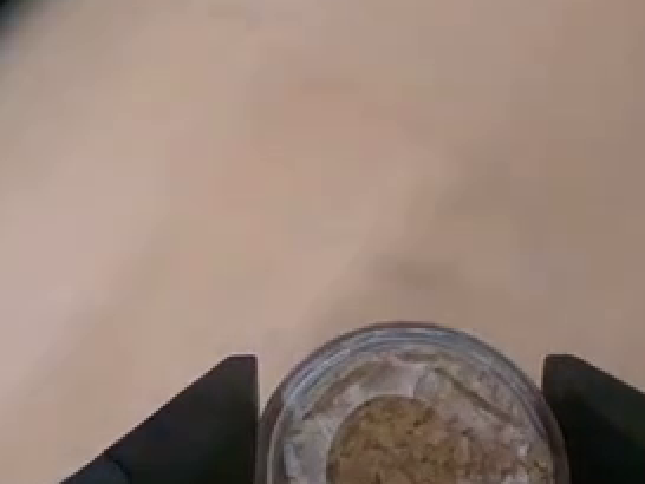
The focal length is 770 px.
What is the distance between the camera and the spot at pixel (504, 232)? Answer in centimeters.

Around 18.3 centimeters.

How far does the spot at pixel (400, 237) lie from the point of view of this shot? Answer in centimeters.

I'd say 18.3 centimeters.

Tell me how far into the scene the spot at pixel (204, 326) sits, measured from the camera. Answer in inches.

The camera is 7.0 inches from the spot at pixel (204, 326).

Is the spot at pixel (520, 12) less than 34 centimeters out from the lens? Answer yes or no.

yes

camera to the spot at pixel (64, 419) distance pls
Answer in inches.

About 6.7 inches from the camera.

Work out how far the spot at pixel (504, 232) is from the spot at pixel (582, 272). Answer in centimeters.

Best guess: 2.1 centimeters.

